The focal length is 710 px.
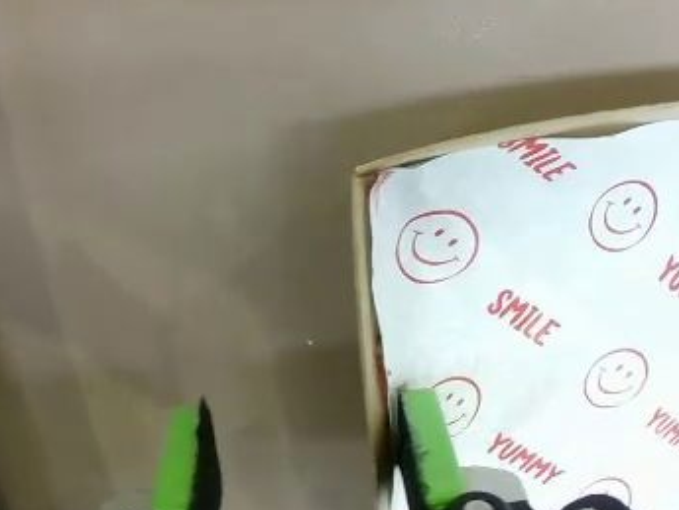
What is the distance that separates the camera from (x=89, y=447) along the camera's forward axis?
0.17m

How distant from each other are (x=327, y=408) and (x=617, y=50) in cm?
10.7

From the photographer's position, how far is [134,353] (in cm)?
16.3

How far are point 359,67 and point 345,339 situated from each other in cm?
6.2

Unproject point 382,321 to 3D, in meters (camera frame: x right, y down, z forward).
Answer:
(0.010, 0.015, 0.160)

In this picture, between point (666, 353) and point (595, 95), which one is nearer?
point (595, 95)

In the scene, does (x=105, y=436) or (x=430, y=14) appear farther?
(x=105, y=436)

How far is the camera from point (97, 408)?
0.17 metres

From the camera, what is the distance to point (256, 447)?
0.572ft

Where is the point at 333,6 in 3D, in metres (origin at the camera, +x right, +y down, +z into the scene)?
(-0.001, -0.050, 0.137)

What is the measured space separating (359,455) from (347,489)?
12mm

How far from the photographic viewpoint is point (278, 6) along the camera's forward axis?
0.449ft

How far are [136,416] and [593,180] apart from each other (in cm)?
12.2

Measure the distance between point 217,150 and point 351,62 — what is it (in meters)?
0.03

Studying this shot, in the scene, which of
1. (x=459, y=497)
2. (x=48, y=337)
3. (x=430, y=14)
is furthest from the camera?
(x=48, y=337)

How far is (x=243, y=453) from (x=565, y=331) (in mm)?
85

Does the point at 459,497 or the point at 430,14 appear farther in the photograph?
the point at 430,14

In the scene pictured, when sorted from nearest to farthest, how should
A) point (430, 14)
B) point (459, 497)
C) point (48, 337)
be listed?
point (459, 497) → point (430, 14) → point (48, 337)

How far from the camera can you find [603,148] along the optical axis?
150mm

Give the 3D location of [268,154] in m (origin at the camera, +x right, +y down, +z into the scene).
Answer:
(-0.015, -0.021, 0.148)

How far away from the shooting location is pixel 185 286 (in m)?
0.16

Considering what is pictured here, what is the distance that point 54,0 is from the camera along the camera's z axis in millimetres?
133

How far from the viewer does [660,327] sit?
169 millimetres
